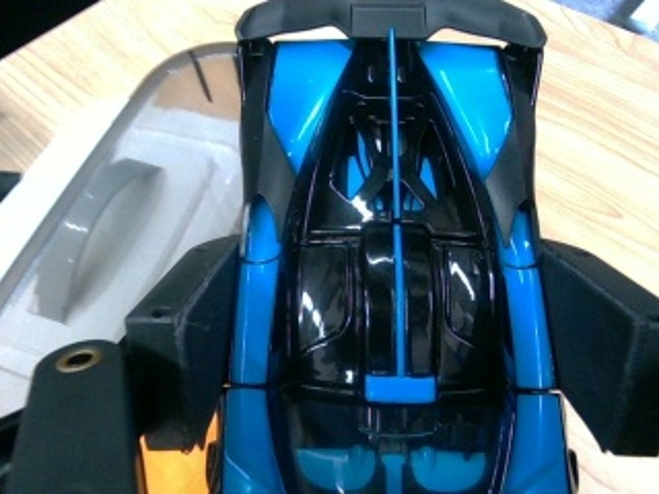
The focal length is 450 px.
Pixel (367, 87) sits 3.6 inches from the camera.
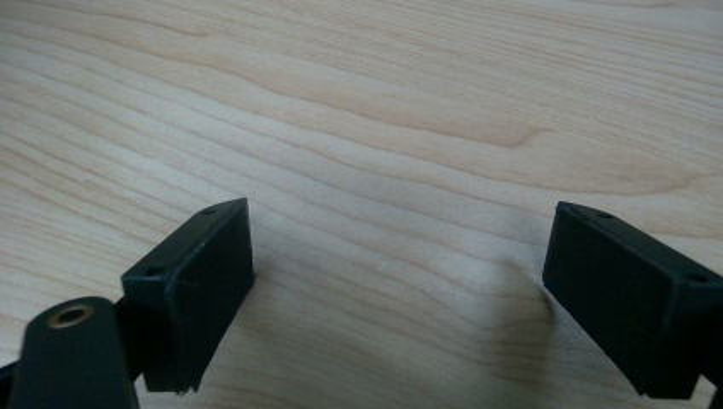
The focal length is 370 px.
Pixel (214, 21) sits 6.0 inches from the camera.
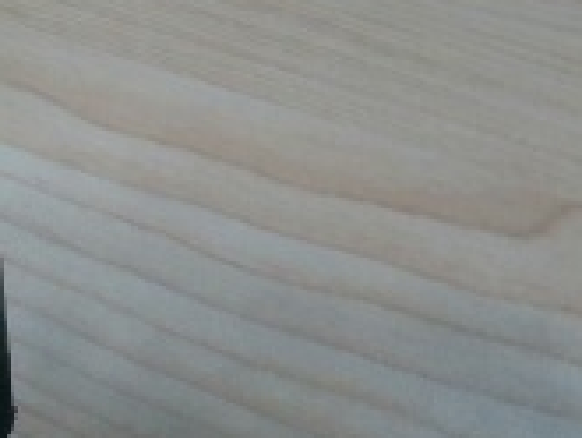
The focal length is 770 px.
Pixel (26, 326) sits 5.0 inches from the camera.
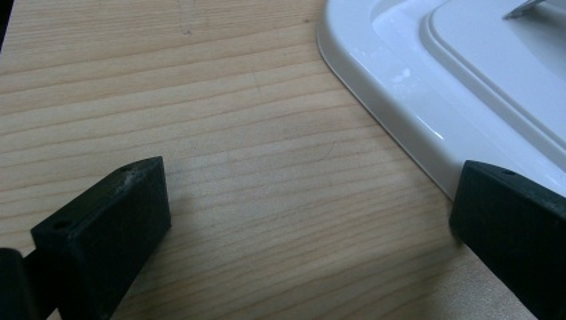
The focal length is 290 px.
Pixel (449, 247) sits 3.7 inches from the camera.
